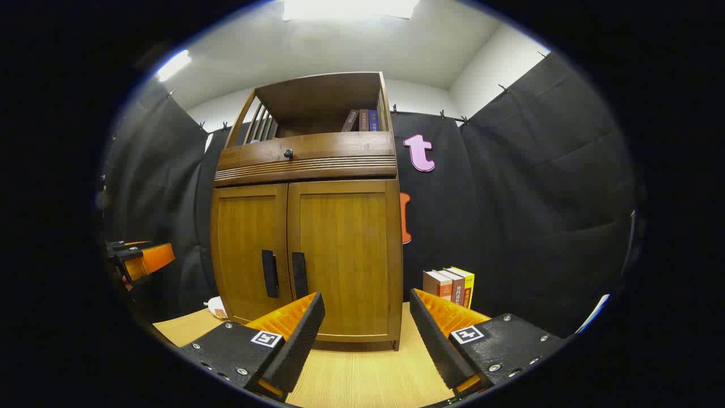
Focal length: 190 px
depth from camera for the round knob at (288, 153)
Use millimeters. 465mm
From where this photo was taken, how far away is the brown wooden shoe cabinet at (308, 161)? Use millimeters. 483mm
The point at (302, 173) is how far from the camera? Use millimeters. 476mm
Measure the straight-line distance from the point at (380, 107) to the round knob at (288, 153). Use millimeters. 461mm
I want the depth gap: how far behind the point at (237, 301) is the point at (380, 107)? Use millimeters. 235mm
